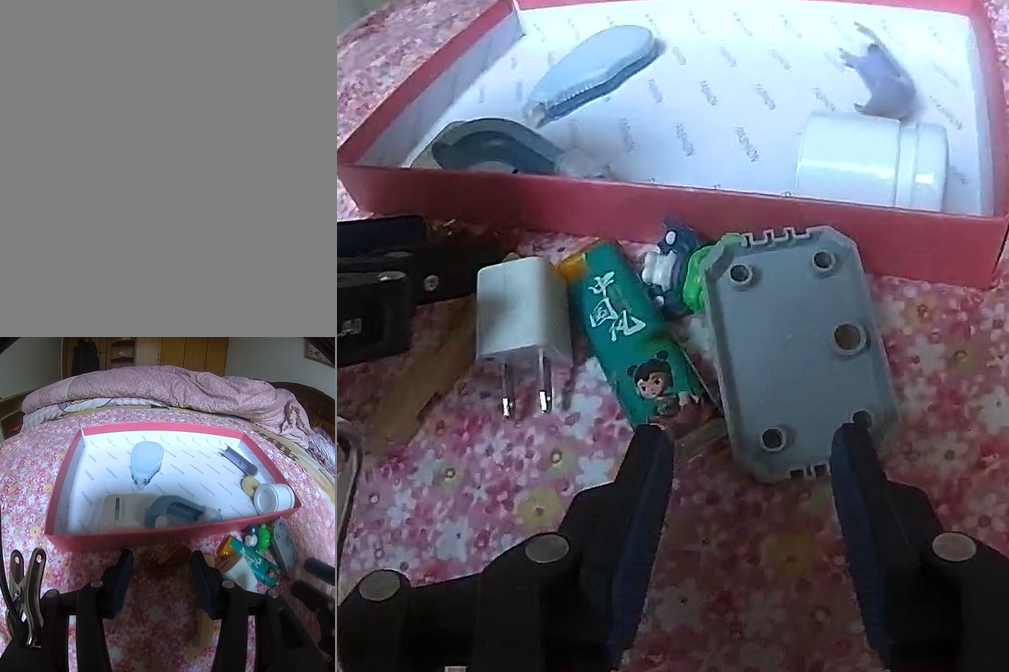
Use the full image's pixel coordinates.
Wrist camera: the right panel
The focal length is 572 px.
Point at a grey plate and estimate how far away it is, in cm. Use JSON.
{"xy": [801, 349], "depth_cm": 15.1}
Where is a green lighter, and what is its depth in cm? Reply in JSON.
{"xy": [635, 349], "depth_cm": 15.9}
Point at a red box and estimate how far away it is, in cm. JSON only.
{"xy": [653, 215], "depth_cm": 17.9}
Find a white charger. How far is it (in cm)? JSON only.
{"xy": [521, 321], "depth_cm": 15.2}
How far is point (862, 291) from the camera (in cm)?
15.7
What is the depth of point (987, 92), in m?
0.21
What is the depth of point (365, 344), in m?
0.11
